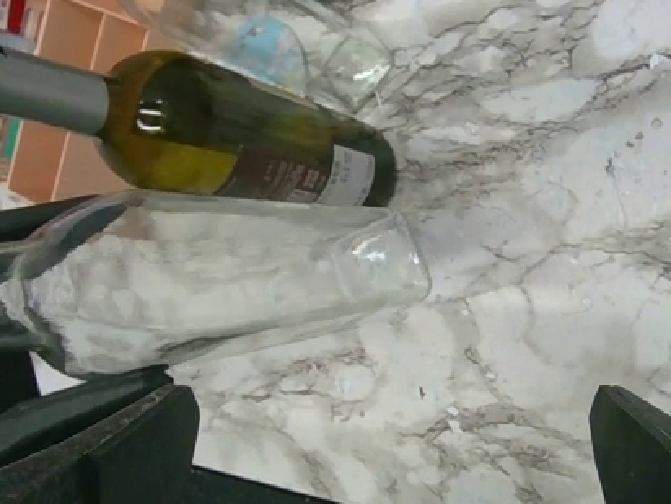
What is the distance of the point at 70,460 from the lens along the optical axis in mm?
103

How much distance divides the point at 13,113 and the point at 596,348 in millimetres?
329

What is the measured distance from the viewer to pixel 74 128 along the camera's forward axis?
334 mm

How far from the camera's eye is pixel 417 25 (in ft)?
1.657

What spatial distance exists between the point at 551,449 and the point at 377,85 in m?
0.282

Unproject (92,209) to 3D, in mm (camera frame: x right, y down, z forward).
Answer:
(-75, -13, 234)

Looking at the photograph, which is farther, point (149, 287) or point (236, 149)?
point (236, 149)

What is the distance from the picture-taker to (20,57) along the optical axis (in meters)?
0.306

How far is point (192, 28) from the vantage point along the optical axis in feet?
1.330

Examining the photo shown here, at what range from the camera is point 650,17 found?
1.346 feet

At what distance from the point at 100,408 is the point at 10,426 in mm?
26

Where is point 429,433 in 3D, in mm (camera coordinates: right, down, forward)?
(65, 126, 480)

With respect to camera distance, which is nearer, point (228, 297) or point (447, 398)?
point (228, 297)

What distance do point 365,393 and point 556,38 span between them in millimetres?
274

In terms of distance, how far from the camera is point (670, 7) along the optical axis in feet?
1.328

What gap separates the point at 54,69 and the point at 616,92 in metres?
0.305

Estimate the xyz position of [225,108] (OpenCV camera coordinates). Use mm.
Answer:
(-54, -71, 371)

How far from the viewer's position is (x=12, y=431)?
0.221 meters

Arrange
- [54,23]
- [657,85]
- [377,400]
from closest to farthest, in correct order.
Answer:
[657,85] < [377,400] < [54,23]

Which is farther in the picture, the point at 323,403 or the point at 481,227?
the point at 323,403

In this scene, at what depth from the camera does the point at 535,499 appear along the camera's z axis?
432mm

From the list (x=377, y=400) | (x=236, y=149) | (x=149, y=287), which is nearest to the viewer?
(x=149, y=287)

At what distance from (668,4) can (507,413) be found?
267 mm
